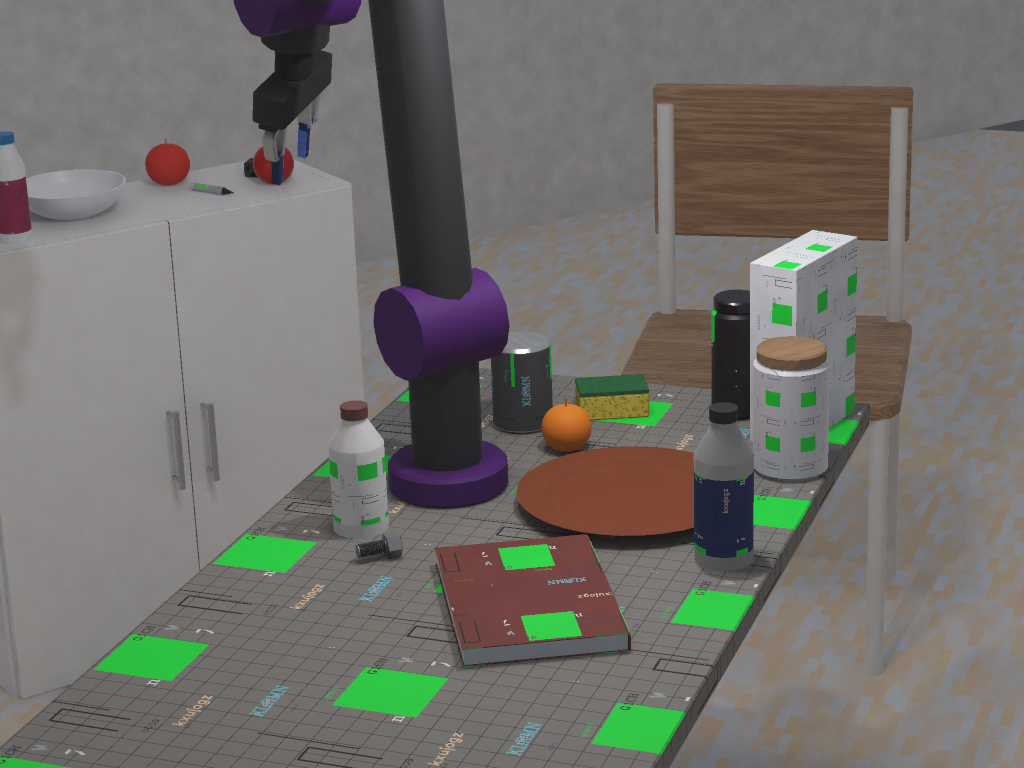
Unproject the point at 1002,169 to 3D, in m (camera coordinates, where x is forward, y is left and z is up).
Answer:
(6.389, -1.375, 0.601)

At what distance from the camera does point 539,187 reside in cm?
600.5

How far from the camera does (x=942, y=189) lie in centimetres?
621.6

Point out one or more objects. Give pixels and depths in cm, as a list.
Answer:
- jar [791,408]: 257.5 cm
- book [530,600]: 229.8 cm

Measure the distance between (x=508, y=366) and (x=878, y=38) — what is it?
158.36 inches

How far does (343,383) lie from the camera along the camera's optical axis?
3.773 m

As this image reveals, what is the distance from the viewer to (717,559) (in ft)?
7.844

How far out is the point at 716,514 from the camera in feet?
7.786

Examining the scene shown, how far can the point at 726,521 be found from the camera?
2374 millimetres

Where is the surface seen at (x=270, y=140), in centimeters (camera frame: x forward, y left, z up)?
(268.0, 28.4, 28.6)

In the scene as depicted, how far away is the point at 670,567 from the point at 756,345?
1.268 ft

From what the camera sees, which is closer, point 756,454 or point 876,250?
point 756,454

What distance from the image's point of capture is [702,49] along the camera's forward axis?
6175mm

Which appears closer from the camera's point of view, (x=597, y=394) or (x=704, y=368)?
(x=597, y=394)

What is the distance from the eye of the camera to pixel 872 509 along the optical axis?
137.48 inches

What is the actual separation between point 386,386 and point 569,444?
2232 millimetres

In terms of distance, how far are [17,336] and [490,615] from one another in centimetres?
140.1

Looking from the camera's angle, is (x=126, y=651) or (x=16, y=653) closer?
(x=126, y=651)
